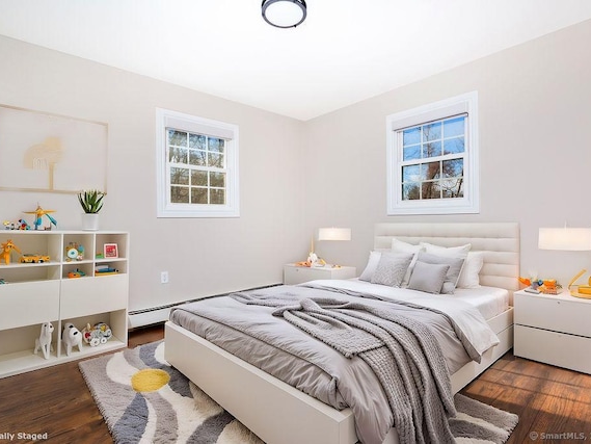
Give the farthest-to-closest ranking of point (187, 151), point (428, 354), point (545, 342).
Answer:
point (187, 151)
point (545, 342)
point (428, 354)

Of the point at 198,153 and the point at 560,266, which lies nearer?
the point at 560,266

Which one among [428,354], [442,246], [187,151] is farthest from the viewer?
[187,151]

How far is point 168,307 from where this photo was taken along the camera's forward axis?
12.3 ft

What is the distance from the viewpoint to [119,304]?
318 centimetres

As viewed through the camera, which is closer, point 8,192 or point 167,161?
point 8,192

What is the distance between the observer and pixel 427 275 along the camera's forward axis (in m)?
2.86

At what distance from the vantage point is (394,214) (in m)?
4.04

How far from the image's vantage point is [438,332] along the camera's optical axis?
1998 mm

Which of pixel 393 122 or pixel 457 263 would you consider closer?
pixel 457 263

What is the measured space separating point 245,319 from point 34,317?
1861 mm

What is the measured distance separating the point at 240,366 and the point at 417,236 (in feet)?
8.42

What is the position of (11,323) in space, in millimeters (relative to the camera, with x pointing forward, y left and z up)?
(2679, 2119, -762)

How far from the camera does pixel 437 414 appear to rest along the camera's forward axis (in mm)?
1653

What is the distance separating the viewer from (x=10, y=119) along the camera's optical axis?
296cm

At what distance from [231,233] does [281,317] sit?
239 centimetres

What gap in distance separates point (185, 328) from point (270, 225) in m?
2.42

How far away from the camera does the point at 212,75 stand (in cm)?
370

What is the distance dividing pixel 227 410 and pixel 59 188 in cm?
251

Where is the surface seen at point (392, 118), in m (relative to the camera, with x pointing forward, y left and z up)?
(4.06, -1.14, 1.22)

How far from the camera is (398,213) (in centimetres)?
399

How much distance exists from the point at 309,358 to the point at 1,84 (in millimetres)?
3305

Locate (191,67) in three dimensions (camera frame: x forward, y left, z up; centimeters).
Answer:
(351, 103, 154)
